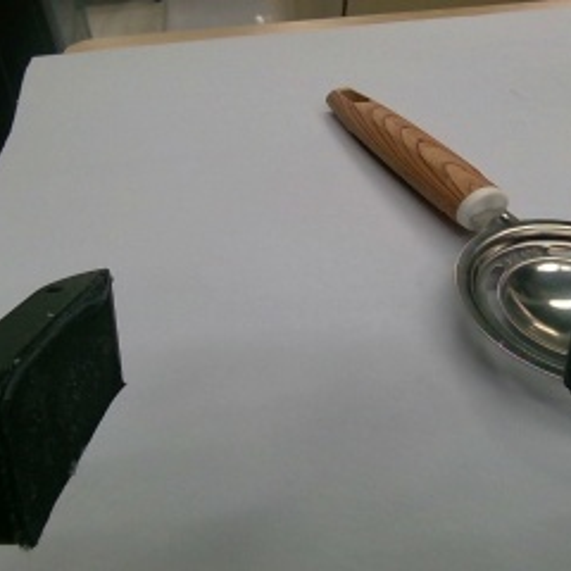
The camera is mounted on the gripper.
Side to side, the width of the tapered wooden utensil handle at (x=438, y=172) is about 1.9 cm.
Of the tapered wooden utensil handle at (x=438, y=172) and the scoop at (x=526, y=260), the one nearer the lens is the scoop.
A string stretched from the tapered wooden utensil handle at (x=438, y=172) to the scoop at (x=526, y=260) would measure 5.1 cm.
